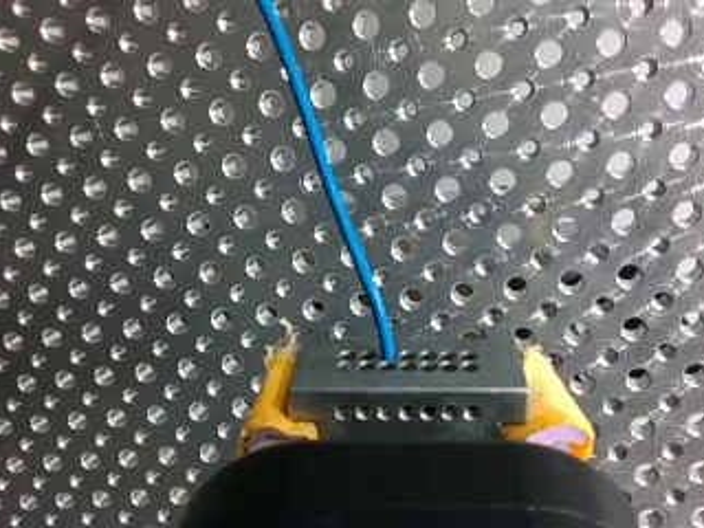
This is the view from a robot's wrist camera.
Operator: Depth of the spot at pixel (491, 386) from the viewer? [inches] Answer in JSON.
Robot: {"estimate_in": 4}
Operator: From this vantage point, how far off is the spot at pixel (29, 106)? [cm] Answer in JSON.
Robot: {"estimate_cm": 27}
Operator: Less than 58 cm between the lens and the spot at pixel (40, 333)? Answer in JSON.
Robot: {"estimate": true}
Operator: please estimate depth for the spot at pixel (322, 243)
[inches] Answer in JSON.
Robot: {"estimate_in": 10}
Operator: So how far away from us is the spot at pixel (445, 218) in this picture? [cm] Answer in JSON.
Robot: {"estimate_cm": 24}
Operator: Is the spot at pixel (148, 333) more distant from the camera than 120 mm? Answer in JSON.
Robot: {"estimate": true}
